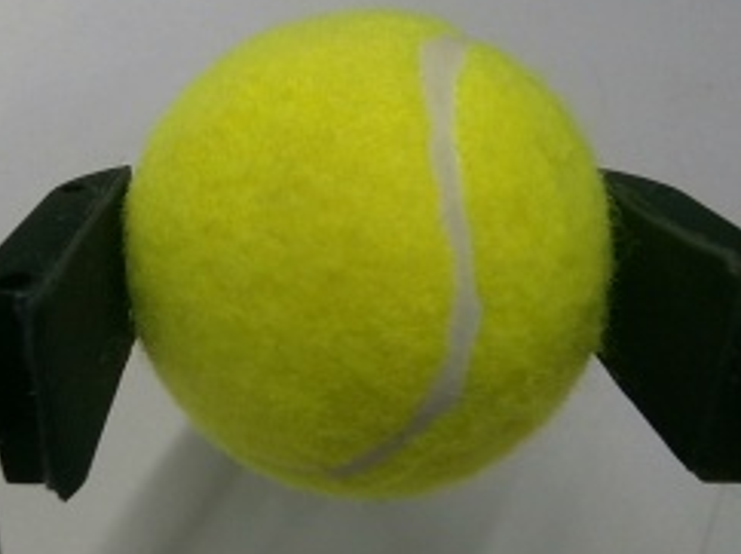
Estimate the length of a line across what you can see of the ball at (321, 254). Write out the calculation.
Actual size: about 6.1 cm
Opposite edges: (127, 254), (610, 254)
Size in the image = 610 - 127 = 483 px
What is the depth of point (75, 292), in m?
0.08
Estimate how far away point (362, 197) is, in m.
0.07
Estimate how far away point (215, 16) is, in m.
0.22
